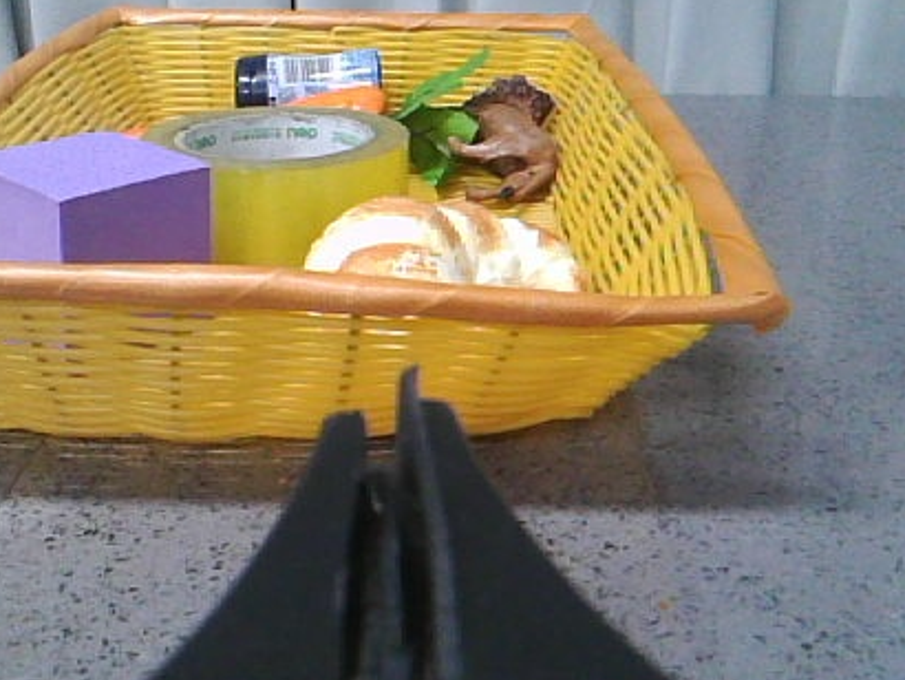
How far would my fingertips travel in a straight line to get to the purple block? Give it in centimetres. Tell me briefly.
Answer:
23.0 cm from the fingertips.
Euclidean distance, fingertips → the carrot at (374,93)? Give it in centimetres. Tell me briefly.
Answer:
It measures 43.3 cm.
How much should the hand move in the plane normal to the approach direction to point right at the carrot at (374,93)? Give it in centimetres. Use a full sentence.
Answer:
Move the gripper 0.4 cm to the left and 7.2 cm down.
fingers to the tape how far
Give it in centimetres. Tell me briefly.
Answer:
The tape is 28.5 cm away.
